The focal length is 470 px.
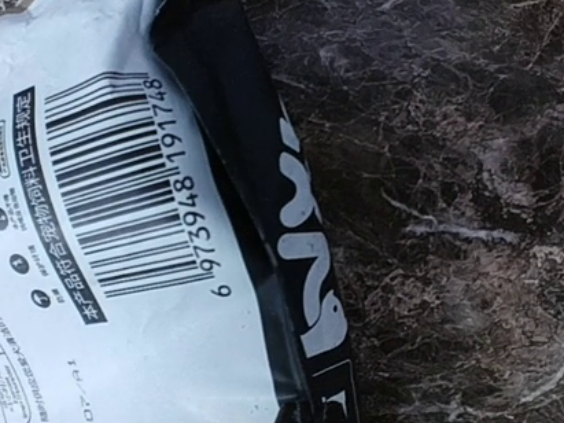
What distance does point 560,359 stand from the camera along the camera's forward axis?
0.543ft

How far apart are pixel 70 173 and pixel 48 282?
0.027m

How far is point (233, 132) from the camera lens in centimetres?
9.6

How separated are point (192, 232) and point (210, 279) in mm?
10

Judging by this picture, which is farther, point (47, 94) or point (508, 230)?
point (508, 230)

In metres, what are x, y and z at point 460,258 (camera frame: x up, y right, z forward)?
(-0.020, 0.072, 0.181)

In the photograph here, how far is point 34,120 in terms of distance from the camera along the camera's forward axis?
96 mm

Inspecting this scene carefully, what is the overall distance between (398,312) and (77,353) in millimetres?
128

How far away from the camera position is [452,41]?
0.186 m

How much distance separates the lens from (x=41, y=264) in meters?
0.100

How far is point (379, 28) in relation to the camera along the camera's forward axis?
19.6cm

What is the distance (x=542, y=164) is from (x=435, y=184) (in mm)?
47

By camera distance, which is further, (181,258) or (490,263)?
(490,263)

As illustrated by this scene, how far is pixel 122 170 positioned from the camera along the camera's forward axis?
9.4 centimetres

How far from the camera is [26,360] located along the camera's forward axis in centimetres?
11.1

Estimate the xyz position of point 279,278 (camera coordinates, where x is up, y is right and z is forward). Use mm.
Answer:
(-13, -1, 94)

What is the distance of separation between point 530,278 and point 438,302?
0.130 feet

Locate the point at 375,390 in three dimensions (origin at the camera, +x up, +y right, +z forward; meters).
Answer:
(-0.077, 0.039, 0.189)

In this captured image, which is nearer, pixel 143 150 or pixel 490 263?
pixel 143 150

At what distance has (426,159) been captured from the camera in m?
0.188
